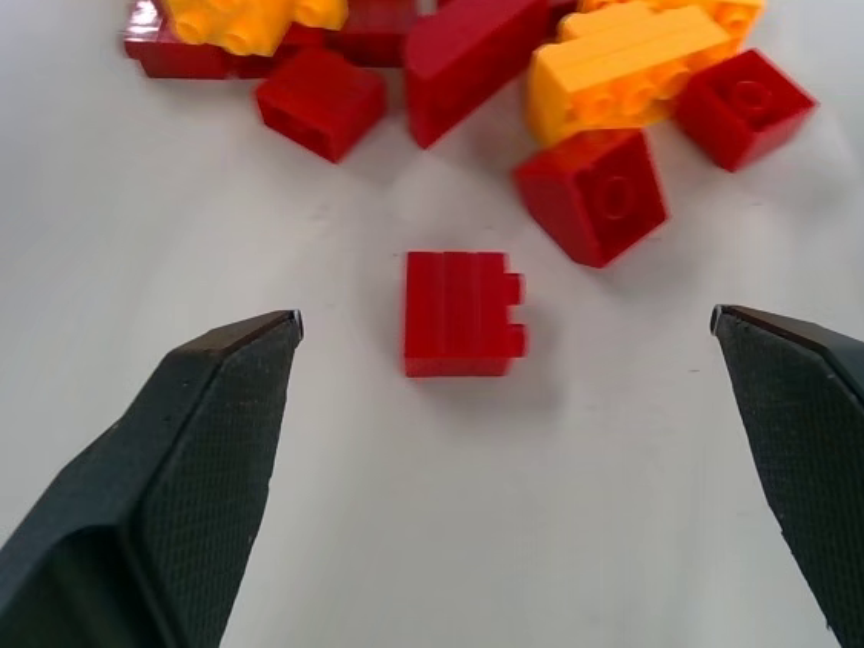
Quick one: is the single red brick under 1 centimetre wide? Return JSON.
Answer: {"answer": false}
